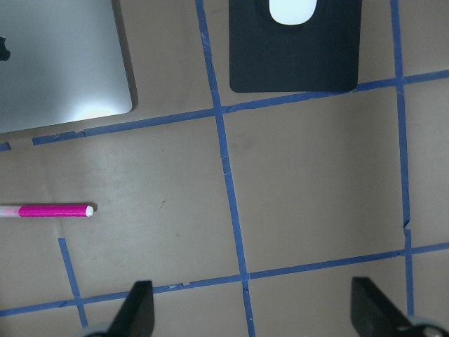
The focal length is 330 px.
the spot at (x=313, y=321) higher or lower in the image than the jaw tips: Lower.
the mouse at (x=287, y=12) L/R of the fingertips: Right.
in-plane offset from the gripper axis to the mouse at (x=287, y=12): 6.2cm to the right; 21.8cm up.
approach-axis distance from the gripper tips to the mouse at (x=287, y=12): 25.7cm.
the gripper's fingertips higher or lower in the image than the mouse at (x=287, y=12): Lower.
